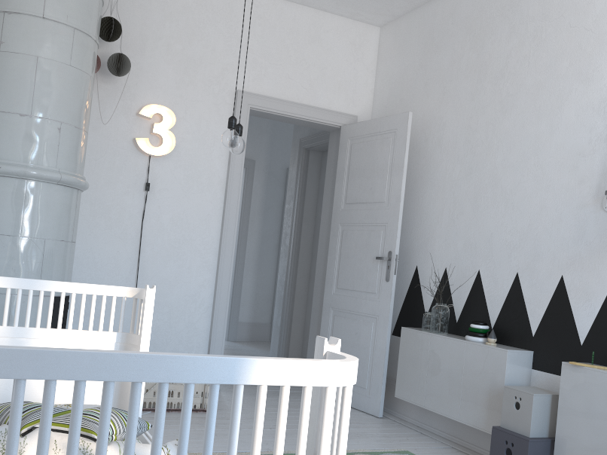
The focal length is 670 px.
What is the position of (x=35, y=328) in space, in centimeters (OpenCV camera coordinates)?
(-80, 30, 198)

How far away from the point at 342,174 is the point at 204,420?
7.11 ft

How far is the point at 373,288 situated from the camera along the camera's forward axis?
4.63m

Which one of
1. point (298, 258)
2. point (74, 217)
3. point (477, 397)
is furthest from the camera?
point (298, 258)

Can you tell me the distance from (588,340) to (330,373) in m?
2.77

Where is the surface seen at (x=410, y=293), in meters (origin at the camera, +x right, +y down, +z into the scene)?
(0.73, 0.45, 4.60)

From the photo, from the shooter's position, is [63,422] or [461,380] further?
[461,380]

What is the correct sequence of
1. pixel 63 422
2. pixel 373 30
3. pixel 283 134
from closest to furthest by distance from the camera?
pixel 63 422, pixel 373 30, pixel 283 134

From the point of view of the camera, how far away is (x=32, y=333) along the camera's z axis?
77.7 inches

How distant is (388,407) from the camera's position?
181 inches

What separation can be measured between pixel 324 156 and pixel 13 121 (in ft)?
10.6

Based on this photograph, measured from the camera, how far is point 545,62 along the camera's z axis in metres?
3.73

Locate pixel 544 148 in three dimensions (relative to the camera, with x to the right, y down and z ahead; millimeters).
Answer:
(1305, -425, 3655)

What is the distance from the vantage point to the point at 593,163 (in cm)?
335

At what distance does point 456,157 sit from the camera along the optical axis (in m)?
4.33

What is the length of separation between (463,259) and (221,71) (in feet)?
7.12

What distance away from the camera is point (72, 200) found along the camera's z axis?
3868 mm

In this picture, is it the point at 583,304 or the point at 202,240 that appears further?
the point at 202,240

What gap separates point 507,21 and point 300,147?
267cm

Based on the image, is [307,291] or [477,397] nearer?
[477,397]

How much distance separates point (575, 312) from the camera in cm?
333

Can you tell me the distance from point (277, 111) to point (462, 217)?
5.33ft

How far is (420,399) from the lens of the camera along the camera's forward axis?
4.06m
